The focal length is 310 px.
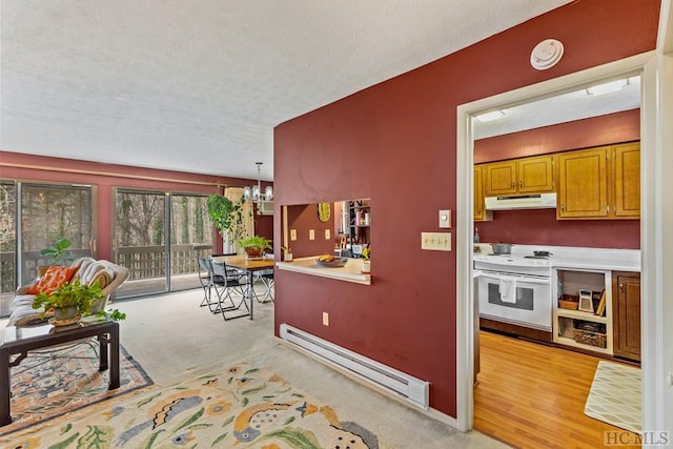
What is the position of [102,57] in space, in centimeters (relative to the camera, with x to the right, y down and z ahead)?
(-156, -112, 207)

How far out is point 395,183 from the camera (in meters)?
2.39

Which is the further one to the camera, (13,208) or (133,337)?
(13,208)

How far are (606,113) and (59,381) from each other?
5.82m

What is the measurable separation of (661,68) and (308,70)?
1.93 m

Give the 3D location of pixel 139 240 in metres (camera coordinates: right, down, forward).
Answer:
(-3.80, 0.30, 5.96)

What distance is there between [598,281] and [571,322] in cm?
57

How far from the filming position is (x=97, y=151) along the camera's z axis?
15.2 ft

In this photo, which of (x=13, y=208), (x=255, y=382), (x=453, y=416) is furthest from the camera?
(x=13, y=208)

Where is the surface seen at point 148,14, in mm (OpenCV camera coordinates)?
(-993, -1113, 1639)

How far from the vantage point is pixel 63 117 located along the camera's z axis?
317 cm

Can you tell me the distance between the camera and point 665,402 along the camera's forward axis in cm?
129

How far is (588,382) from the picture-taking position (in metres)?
2.57

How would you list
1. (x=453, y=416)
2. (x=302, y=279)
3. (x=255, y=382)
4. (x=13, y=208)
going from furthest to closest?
(x=13, y=208)
(x=302, y=279)
(x=255, y=382)
(x=453, y=416)

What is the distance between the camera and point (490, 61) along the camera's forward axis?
189 centimetres

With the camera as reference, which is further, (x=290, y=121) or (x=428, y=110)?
(x=290, y=121)

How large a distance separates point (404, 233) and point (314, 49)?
1.41m

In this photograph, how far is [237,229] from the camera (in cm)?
731

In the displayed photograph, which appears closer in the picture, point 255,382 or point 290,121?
point 255,382

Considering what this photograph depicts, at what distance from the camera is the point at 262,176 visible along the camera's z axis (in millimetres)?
7273

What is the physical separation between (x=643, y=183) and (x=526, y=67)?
0.85m

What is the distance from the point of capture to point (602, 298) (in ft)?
10.3

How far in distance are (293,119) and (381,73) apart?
126 centimetres
